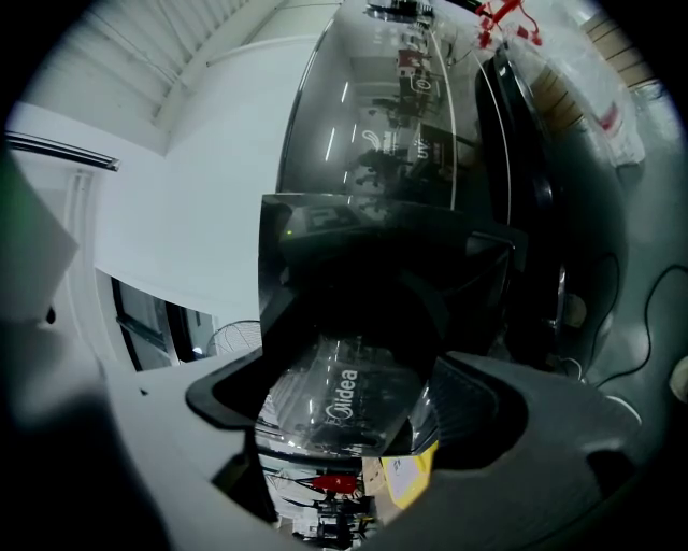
Along the camera's viewing axis, pixel x=195, y=274 is 28.0 inches out.
